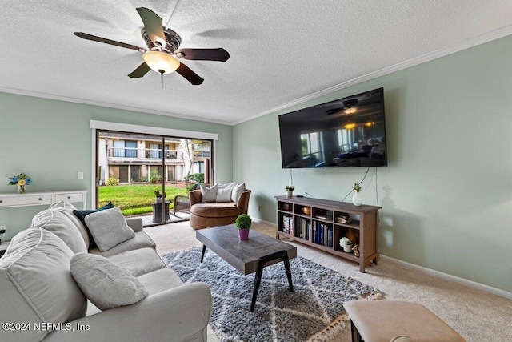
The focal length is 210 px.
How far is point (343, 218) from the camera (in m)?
2.728
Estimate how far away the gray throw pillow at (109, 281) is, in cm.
96.6
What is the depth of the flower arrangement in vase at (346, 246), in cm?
264.3
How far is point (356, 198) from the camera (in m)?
2.659
